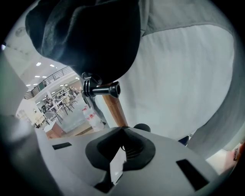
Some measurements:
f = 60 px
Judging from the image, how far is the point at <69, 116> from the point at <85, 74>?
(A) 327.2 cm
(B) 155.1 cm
(A)
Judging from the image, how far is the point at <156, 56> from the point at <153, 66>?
1.6 cm
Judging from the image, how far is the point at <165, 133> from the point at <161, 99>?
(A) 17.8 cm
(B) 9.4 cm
(B)
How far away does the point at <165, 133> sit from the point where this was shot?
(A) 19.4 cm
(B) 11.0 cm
(B)
